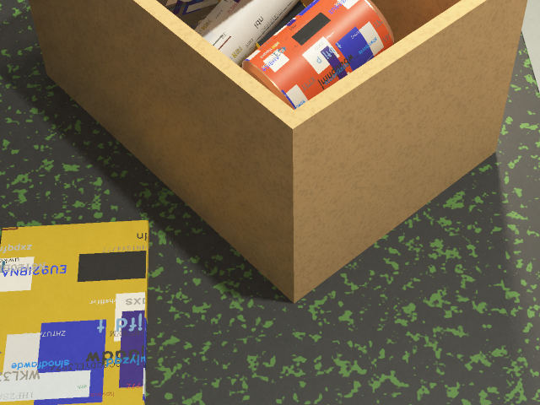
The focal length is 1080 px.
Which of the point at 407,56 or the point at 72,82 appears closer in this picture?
the point at 407,56

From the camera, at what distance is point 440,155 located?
0.955 metres

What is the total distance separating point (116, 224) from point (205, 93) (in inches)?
7.66

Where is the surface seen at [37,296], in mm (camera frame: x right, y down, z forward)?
(-200, 81, 929)

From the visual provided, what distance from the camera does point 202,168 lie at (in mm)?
927

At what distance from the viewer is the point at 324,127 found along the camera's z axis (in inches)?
31.03

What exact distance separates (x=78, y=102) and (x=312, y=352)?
369 millimetres

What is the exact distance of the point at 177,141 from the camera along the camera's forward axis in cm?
93.7

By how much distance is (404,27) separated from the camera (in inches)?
40.09

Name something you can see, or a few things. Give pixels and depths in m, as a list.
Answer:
- can [319, 49]: 0.857 m

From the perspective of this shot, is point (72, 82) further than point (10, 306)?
Yes

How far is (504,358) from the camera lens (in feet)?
2.926

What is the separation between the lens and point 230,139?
0.850 m

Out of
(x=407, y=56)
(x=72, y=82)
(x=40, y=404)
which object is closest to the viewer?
(x=407, y=56)

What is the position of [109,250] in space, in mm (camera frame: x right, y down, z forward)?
(-143, 42, 959)

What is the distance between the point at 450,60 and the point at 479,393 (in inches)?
10.58

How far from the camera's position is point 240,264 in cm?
95.8

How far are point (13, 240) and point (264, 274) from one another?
0.748 ft
